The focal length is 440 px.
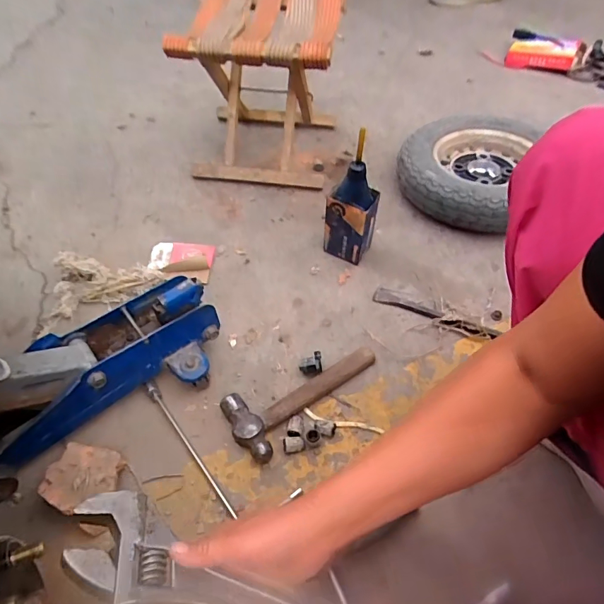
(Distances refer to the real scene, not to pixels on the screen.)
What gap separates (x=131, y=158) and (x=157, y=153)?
0.253ft

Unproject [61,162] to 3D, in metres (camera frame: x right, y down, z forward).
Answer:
(-0.633, -0.362, 1.146)

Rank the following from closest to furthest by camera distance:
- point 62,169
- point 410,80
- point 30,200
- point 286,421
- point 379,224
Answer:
point 286,421, point 379,224, point 30,200, point 62,169, point 410,80

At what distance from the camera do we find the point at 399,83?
1278 mm

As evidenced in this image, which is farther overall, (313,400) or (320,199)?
(320,199)

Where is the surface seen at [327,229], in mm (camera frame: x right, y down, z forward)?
(42, -128, 810)

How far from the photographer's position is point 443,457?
0.372 meters

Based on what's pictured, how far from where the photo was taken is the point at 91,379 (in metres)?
0.563

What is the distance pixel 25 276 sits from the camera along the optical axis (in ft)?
2.648

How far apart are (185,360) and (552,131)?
0.513 metres

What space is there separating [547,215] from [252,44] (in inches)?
24.91

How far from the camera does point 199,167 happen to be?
985 millimetres

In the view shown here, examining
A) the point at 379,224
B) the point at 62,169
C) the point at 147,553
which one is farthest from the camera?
the point at 62,169

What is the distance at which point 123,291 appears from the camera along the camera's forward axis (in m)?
0.775

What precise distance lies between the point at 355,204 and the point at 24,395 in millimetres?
559

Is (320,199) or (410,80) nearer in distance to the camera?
(320,199)

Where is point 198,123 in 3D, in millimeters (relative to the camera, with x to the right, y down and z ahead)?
(-279, -471, 1192)

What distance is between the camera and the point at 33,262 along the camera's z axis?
83.7 cm

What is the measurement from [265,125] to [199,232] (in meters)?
0.401

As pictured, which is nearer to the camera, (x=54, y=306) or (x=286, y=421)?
(x=286, y=421)

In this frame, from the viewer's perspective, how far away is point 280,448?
0.621m

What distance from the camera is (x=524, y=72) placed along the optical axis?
1.367 metres

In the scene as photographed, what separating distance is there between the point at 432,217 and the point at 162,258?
1.712 feet
